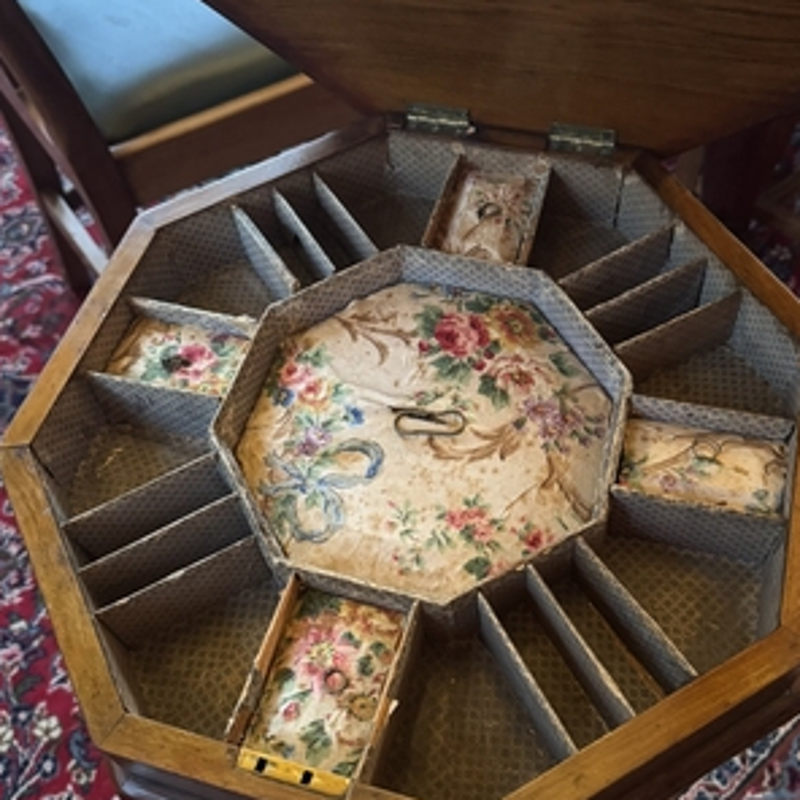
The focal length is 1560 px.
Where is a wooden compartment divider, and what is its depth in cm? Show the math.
Position in the image: (166, 552)
Edge pixels: (87, 590), (241, 512)
Apparent size = sqrt((241 - 87)**2 + (590 - 512)**2) = 173 px
True size ~ 8.7 cm
Distance = focal length * true size / apparent size = 1560 * 8.7 / 173 = 78.5 cm
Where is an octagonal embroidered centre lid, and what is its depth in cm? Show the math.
Position in the image: (425, 441)
Edge pixels: (239, 463), (612, 417)
Apparent size = sqrt((612 - 239)**2 + (463 - 417)**2) = 376 px
True size ~ 20.0 cm
Distance = focal length * true size / apparent size = 1560 * 20.0 / 376 = 83.0 cm
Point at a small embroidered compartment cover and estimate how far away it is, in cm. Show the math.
Position in the image: (325, 685)
Edge pixels: (290, 763), (360, 604)
Apparent size = sqrt((360 - 290)**2 + (763 - 604)**2) = 174 px
True size ~ 8.3 cm
Distance = focal length * true size / apparent size = 1560 * 8.3 / 174 = 74.4 cm
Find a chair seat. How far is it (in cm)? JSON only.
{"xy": [128, 31], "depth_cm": 105.4}
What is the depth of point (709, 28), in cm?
83.6
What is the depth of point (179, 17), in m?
1.063
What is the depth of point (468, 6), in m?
0.858
